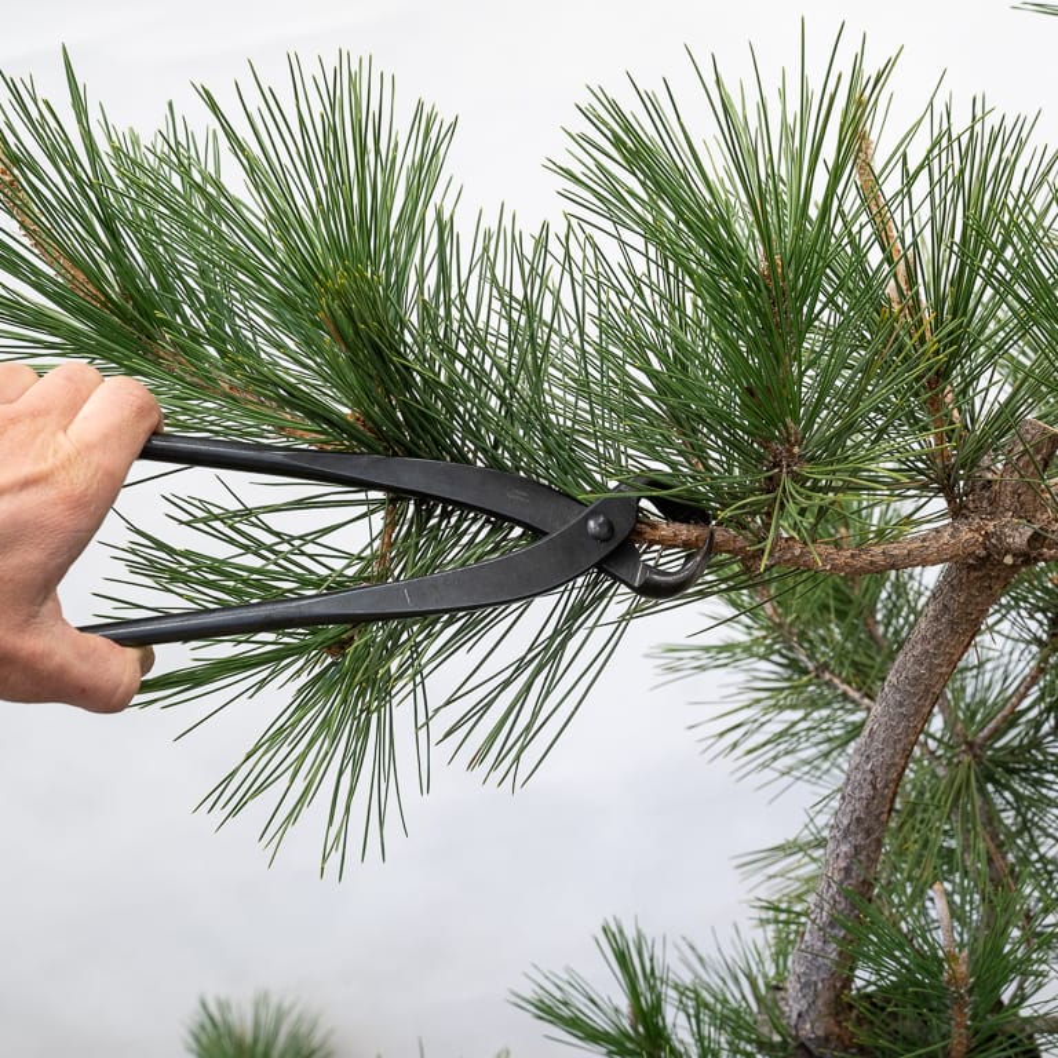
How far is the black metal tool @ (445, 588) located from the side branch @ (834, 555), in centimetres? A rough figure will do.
12
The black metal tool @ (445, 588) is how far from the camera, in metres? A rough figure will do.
0.65
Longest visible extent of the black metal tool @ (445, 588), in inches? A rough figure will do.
7
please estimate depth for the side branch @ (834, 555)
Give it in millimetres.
687
